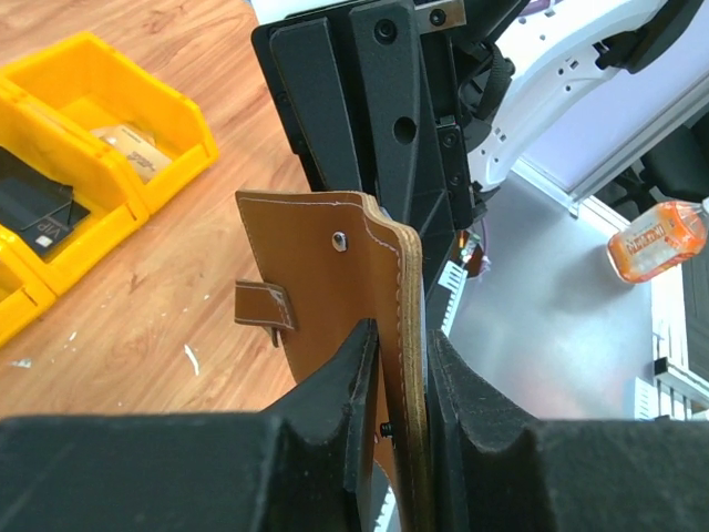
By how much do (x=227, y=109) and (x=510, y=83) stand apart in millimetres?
466

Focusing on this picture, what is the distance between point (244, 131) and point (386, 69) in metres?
0.551

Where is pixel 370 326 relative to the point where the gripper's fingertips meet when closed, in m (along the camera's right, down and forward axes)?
(-0.011, -0.003, -0.011)

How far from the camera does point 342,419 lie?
0.245 feet

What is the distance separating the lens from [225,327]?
0.531 meters

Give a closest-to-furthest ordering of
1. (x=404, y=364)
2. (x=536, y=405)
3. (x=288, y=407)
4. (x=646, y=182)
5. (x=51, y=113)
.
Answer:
(x=288, y=407) → (x=404, y=364) → (x=51, y=113) → (x=536, y=405) → (x=646, y=182)

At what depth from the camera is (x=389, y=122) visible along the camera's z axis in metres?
0.164

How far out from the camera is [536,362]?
2.186 feet

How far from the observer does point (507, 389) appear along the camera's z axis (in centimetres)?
62.5

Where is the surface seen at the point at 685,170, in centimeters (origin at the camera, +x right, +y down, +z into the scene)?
(152.3, -44.4, 203.8)

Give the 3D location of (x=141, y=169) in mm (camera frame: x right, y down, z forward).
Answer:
(-242, -111, 576)

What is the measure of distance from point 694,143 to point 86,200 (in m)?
2.668

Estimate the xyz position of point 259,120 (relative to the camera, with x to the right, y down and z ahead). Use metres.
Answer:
(-0.131, -0.205, 0.694)

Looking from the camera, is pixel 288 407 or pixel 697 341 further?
pixel 697 341

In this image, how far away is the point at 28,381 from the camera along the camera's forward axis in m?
0.445

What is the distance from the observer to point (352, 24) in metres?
0.159

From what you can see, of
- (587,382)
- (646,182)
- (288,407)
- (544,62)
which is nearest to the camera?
(288,407)

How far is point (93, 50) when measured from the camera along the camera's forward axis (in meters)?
0.559

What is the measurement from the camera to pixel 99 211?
1.751 feet

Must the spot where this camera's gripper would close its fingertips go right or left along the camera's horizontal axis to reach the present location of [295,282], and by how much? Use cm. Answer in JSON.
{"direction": "left", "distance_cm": 3.7}

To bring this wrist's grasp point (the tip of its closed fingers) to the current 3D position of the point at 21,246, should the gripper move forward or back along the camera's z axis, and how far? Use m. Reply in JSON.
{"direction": "forward", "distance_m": 0.279}

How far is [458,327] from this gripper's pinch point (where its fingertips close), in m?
0.518

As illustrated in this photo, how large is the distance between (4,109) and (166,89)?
0.148m

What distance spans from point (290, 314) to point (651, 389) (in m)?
0.770

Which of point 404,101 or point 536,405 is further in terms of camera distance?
point 536,405

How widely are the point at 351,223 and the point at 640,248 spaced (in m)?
0.818

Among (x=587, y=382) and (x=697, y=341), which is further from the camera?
(x=697, y=341)
